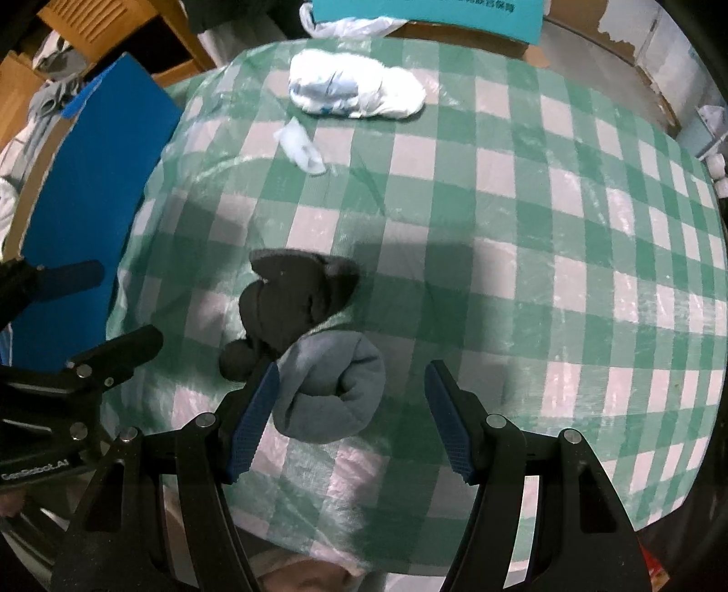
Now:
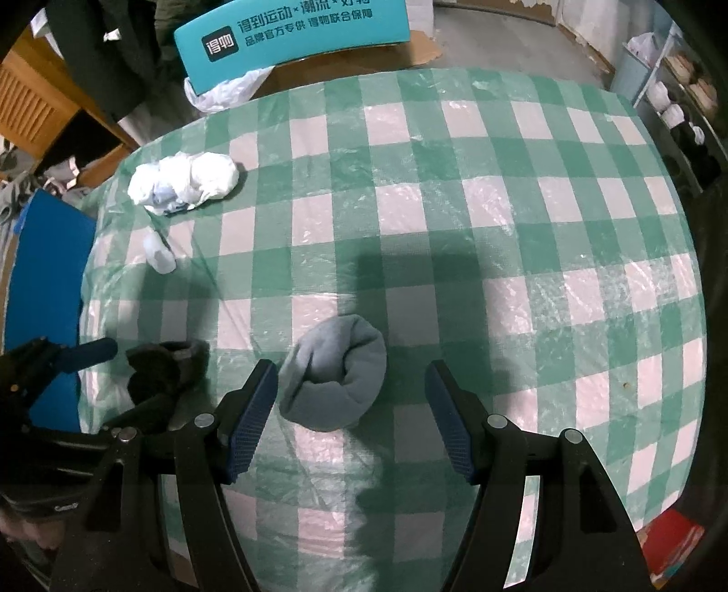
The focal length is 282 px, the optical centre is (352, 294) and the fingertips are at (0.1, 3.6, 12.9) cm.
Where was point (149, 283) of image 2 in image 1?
[278, 182]
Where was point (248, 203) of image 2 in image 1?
[427, 133]
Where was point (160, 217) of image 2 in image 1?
[304, 114]
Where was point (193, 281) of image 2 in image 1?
[349, 191]
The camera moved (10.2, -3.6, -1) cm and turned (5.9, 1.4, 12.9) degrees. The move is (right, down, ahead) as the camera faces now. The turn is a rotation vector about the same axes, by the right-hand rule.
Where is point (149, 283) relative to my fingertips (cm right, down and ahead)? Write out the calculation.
Same point in image 1: (278, 182)
Lens distortion: too large to triangulate
Estimated depth ≈ 19.3 cm
Right of the camera ≈ -17.2 cm
Down from the camera ≈ -0.9 cm
Offset = (right, down, depth) - fingertips = (-17.2, -0.9, 19.3) - (0.1, 3.6, 12.9) = (-17.3, -4.5, 6.4) cm
Would the fingertips close on that exact spot? no
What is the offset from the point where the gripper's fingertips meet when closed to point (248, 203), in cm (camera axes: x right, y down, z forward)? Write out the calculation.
Same point in image 1: (427, 133)
Lens distortion: too large to triangulate
Estimated depth ≈ 19.3 cm
Right of the camera ≈ -7.8 cm
Down from the camera ≈ -6.8 cm
Offset = (right, down, depth) - fingertips = (-7.8, -6.8, 19.3) - (0.1, 3.6, 12.9) = (-7.9, -10.4, 6.4) cm
Would the fingertips close on that exact spot? no
